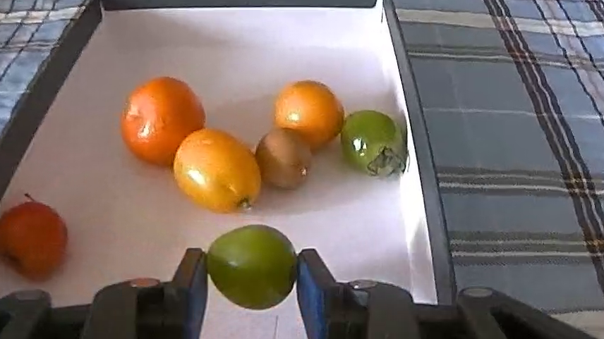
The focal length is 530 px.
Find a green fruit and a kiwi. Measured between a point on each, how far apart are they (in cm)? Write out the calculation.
Green fruit: pixel (252, 265), depth ≈ 13.2 cm
Kiwi: pixel (284, 158), depth ≈ 21.1 cm
Difference in the image plane ≈ 2.8 cm
Depth difference = 21.1 − 13.2 = 7.9 cm
Straight-line distance = √(difference in the image plane² + depth difference²) = √(2.8² + 7.9²) = 8.4 cm
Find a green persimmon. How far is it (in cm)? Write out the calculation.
Location: (372, 140)
Opposite edges: (372, 110), (372, 175)
Apparent span = 175 − 110 = 65 px
Physical span ≈ 2.8 cm
Depth = focal length × physical span ÷ apparent span = 530 × 2.8 ÷ 65 = 22.8 cm
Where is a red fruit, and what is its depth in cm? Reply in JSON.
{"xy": [29, 240], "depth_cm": 18.7}
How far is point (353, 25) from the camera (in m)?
0.291
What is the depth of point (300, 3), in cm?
29.3
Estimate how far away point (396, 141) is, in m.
0.214
